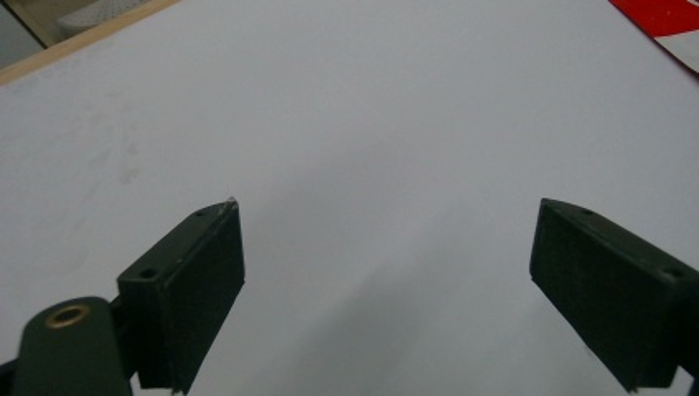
When pixel 379,249 and pixel 358,58 are compared by camera distance, the farther is pixel 358,58.
From the viewpoint of this photo, the red packet near 668,17 is 21.6 cm away.
Comparing pixel 289,213 with pixel 426,375, the object at greater depth is pixel 289,213.
